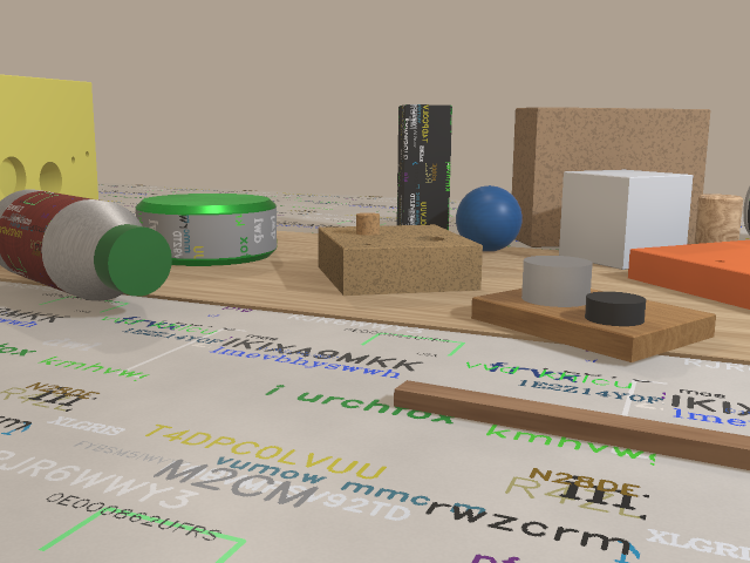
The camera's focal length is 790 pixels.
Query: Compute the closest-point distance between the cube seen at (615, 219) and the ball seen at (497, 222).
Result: ~2.5 cm
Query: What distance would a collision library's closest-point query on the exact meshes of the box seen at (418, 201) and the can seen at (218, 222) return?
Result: ~8.8 cm
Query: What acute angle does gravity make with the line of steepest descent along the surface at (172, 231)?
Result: ~0°
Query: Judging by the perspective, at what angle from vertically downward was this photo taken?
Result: ~78°
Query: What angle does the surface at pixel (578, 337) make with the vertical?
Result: ~0°
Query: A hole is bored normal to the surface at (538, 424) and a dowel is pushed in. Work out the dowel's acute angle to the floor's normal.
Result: ~90°
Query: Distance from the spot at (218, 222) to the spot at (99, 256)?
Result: ~12.2 cm
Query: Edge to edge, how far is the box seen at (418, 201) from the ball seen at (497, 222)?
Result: ~1.1 cm
